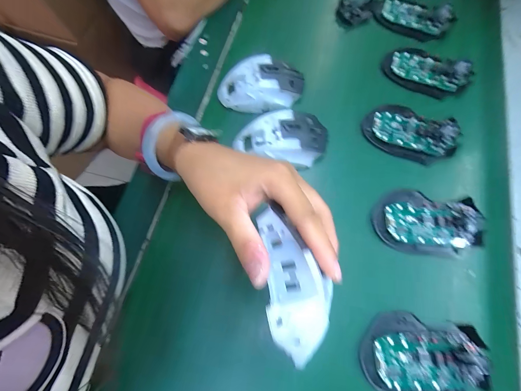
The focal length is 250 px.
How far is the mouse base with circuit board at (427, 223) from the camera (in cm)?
27.8
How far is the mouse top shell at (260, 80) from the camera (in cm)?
33.0
